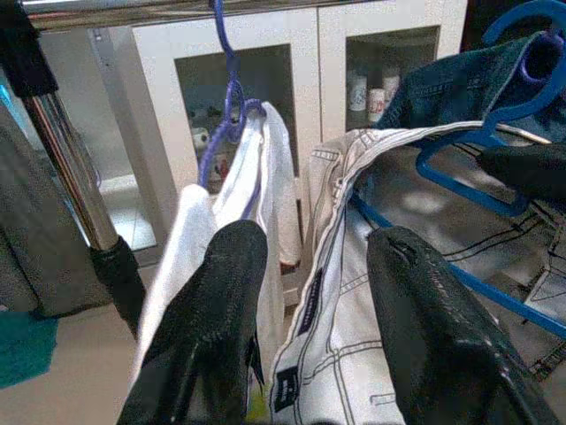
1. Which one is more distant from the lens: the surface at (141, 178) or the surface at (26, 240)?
surface at (141, 178)
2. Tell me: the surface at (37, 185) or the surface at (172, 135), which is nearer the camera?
surface at (172, 135)
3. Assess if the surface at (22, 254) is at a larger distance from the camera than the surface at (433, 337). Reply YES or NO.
YES
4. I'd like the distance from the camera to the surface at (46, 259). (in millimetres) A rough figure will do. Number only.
959
